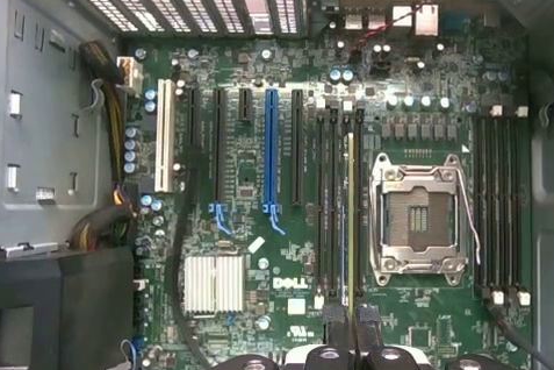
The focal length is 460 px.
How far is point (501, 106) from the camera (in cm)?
34.7
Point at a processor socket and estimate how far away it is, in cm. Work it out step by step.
Pixel: (416, 229)
Edges: (417, 165), (418, 273)
Apparent size = sqrt((418 - 417)^2 + (273 - 165)^2) = 108 px
Real size ≈ 8.4 cm
Distance from the camera = focal length * real size / apparent size = 460 * 8.4 / 108 = 35.8 cm
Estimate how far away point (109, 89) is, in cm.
32.5
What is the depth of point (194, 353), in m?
0.346
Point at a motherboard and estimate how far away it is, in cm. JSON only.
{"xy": [365, 162], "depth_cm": 36.2}
